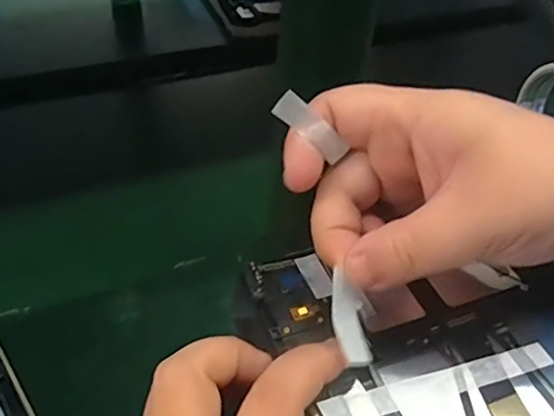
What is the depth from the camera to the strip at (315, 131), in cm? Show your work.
Edges: (279, 98), (343, 157)
Physical size across the view: about 3.2 cm
Size in the image = sqrt((343 - 279)^2 + (157 - 98)^2) = 87 px
Focal length: about 570 px
Depth = focal length * physical size / size in the image = 570 * 3.2 / 87 = 21.0 cm
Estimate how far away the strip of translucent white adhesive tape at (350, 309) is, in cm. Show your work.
Edges: (339, 268), (357, 367)
Physical size across the view: about 3.5 cm
Size in the image = sqrt((357 - 339)^2 + (367 - 268)^2) = 101 px
Depth = focal length * physical size / size in the image = 570 * 3.5 / 101 = 19.8 cm
